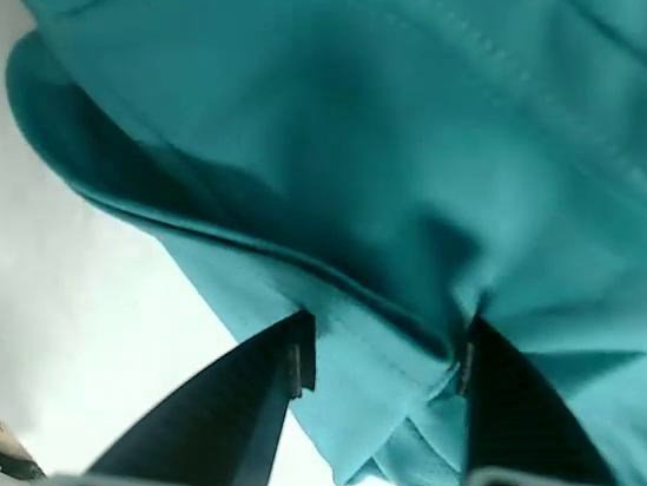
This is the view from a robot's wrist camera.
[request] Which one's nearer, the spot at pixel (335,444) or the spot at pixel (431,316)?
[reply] The spot at pixel (431,316).
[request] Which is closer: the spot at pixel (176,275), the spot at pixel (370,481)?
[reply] The spot at pixel (176,275).
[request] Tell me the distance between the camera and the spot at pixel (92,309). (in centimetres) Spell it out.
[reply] Sixteen centimetres.
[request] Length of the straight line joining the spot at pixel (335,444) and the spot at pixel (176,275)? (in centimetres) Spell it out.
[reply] Seven centimetres.
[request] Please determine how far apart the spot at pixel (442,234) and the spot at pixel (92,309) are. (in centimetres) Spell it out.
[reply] Eleven centimetres.
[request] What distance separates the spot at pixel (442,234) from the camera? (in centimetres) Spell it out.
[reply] Eleven centimetres.
